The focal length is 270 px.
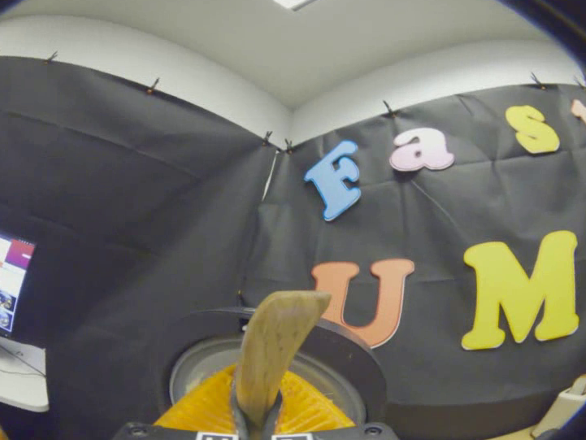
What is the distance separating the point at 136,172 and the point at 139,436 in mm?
1226

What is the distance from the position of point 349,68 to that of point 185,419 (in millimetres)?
2522

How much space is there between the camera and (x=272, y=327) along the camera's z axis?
0.093 meters

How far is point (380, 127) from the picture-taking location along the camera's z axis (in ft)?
3.556

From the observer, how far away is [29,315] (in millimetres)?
588

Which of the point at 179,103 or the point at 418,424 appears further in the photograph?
the point at 179,103

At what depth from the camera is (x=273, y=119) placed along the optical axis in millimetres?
2299

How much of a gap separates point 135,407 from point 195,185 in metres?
1.088

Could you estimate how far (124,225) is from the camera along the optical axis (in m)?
0.967

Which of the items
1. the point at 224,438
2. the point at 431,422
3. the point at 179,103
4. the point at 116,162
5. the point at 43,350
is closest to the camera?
the point at 224,438

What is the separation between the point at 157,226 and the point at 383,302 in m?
0.934

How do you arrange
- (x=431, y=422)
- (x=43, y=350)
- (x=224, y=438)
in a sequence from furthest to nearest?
(x=43, y=350), (x=431, y=422), (x=224, y=438)

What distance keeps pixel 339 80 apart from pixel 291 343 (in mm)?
2565

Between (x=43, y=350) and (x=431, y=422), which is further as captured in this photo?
(x=43, y=350)

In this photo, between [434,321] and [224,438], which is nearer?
[224,438]

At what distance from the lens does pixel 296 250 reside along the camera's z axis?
1.024 metres

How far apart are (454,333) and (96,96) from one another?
174.2 cm

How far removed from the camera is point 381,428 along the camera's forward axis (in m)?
0.061

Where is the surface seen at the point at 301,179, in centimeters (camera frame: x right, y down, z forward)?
(4.2, -21.7, 123.8)

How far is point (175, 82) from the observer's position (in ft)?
5.264

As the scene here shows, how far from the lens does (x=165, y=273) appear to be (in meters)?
0.898

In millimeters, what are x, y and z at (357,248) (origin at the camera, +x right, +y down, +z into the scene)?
(213, 98, 859)

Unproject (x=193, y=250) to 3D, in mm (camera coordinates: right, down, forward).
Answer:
(-384, 129, 989)
